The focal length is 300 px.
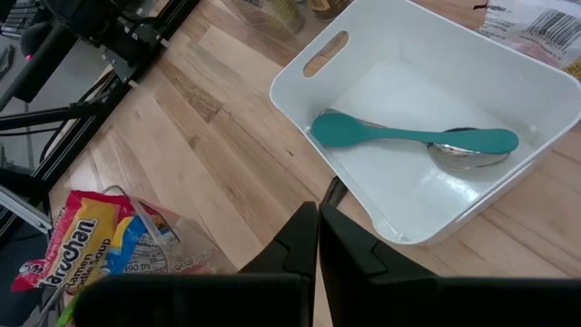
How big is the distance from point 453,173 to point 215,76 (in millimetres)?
380

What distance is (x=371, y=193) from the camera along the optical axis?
278 mm

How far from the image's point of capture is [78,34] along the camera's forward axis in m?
0.516

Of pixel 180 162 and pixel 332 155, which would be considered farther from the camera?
pixel 180 162

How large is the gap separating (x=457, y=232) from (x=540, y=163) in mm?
81

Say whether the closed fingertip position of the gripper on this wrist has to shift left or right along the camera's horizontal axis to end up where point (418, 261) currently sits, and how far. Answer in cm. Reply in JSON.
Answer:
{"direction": "right", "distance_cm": 9.4}

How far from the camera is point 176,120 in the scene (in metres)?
0.491

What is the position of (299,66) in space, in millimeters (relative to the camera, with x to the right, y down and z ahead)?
(8, -95, 283)

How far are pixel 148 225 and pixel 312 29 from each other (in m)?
0.320

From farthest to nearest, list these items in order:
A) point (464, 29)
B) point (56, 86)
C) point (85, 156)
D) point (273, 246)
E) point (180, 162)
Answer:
1. point (56, 86)
2. point (85, 156)
3. point (180, 162)
4. point (464, 29)
5. point (273, 246)

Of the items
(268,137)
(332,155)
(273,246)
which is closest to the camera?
(273,246)

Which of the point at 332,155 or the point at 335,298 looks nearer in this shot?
the point at 335,298

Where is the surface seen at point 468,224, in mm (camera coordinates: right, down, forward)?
(141, 47, 232)

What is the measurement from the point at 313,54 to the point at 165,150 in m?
0.306

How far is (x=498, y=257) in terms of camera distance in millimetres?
215

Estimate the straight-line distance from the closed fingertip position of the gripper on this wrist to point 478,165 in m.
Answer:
0.176

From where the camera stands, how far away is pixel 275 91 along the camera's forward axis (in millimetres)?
281

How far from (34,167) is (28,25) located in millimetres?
562

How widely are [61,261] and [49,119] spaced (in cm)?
44.9

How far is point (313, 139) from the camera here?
1.033ft

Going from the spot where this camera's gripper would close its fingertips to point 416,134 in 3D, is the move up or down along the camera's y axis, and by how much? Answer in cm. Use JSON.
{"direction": "up", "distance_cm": 4.6}

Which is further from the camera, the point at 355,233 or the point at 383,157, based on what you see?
the point at 383,157

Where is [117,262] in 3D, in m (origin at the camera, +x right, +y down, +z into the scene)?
(-0.160, 0.090, 0.270)

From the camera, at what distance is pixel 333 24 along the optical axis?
10.66 inches

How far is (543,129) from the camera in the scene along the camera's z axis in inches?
8.15

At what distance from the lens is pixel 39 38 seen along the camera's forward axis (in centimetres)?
87.5

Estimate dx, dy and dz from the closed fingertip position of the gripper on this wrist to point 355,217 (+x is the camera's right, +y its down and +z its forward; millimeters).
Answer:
(51, 30, 170)
